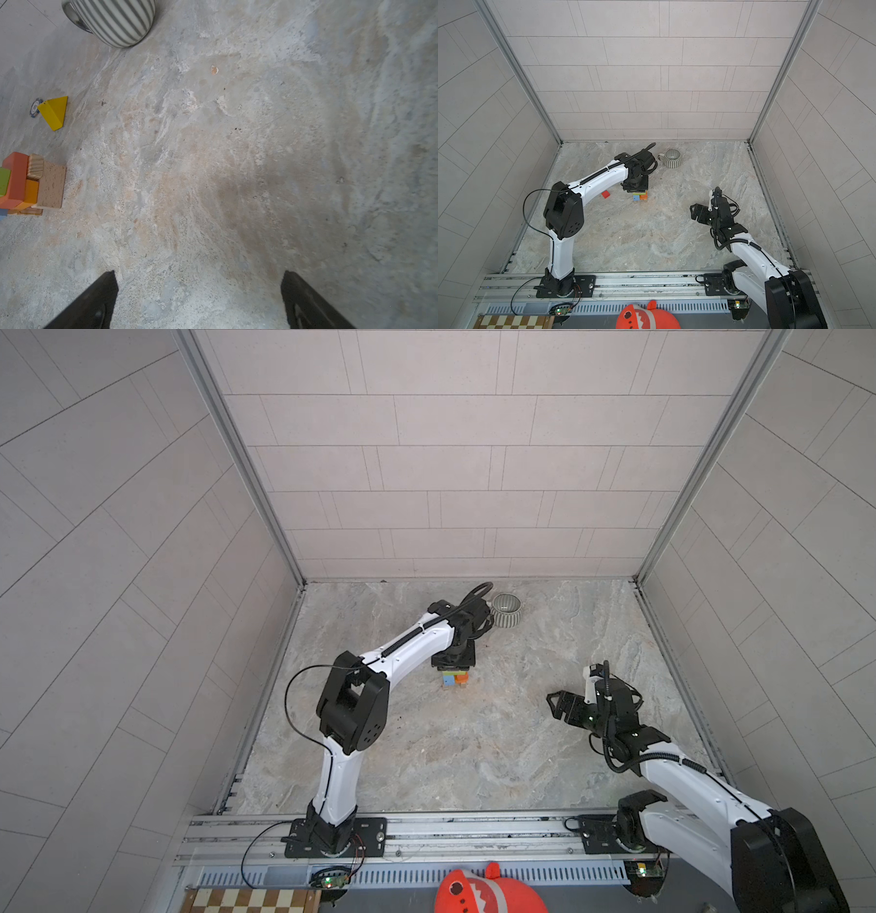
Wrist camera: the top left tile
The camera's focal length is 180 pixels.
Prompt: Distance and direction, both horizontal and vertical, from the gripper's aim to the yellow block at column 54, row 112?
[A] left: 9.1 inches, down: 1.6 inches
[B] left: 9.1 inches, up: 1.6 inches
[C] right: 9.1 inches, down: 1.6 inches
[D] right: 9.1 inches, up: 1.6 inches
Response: [B] left: 9.1 inches, up: 1.6 inches

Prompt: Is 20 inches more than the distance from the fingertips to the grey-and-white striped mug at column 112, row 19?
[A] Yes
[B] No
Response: [A] Yes

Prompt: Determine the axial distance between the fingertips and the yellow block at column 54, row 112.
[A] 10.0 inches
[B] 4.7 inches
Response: [A] 10.0 inches

